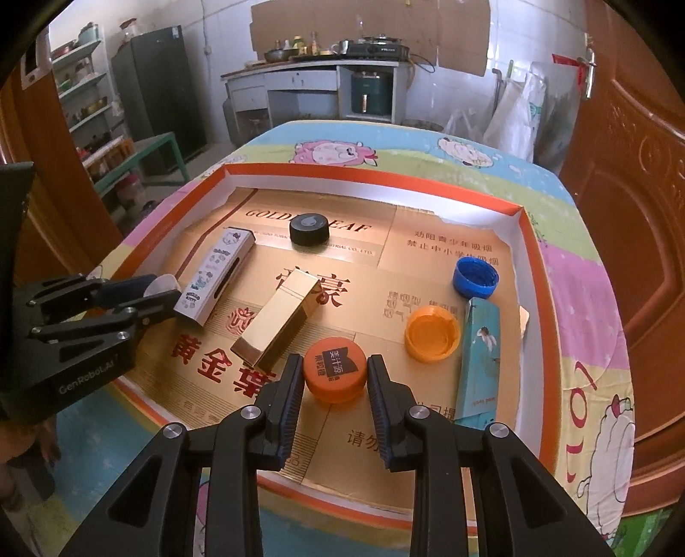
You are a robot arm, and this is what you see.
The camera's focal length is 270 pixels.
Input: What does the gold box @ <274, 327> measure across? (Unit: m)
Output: I'd put it at 0.023 m.
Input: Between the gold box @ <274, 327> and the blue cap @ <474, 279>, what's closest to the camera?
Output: It looks like the gold box is nearer.
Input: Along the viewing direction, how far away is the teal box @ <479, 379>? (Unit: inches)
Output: That's 4.5 in.
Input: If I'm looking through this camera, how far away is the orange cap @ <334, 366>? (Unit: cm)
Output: It's 11.5 cm away.
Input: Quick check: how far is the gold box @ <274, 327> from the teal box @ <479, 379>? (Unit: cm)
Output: I'd say 10.8 cm.
